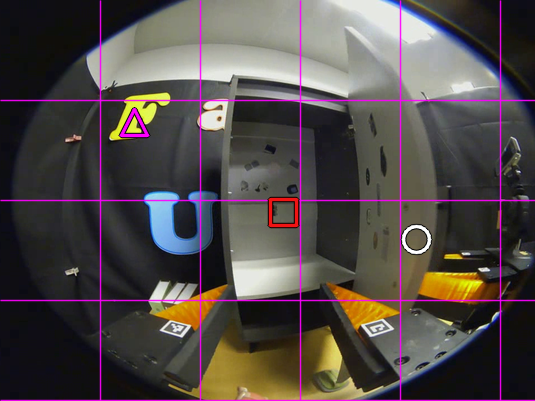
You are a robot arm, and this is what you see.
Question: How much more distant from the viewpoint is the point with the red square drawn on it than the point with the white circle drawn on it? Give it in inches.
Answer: 18.2

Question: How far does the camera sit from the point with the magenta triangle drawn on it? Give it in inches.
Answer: 25.4

